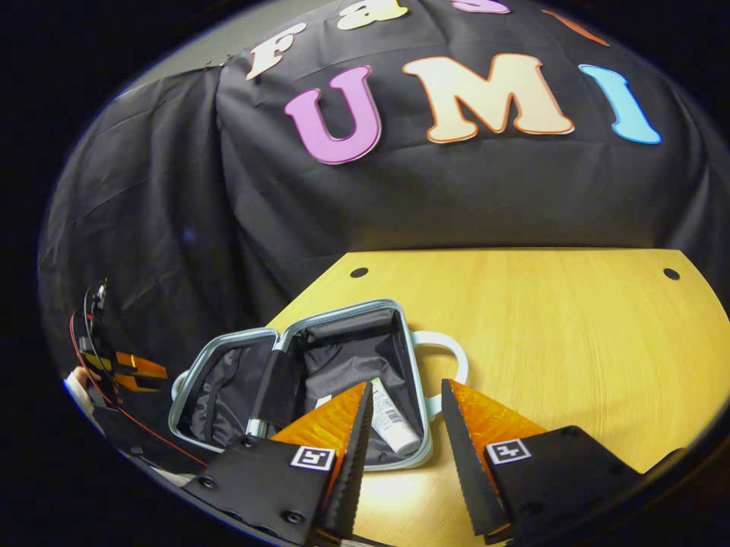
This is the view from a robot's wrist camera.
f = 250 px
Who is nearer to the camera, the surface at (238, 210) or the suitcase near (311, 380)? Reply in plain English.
Of the surface at (238, 210) and the suitcase near (311, 380), the one in front from the camera's view is the suitcase near (311, 380).
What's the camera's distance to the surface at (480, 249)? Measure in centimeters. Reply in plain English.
Seen from the camera, the surface at (480, 249) lies at a depth of 62.7 centimetres.
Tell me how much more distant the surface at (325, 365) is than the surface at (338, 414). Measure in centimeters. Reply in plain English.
How much farther the surface at (325, 365) is than the surface at (338, 414) from the camera: 29.4 centimetres.
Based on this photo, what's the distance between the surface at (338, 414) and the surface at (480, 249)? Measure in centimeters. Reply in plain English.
distance from the surface at (338, 414) to the surface at (480, 249) is roughly 64.3 centimetres
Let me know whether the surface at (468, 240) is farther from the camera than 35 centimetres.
Yep
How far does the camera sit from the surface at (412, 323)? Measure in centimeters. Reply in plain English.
In this image, the depth of the surface at (412, 323) is roughly 46.3 centimetres.
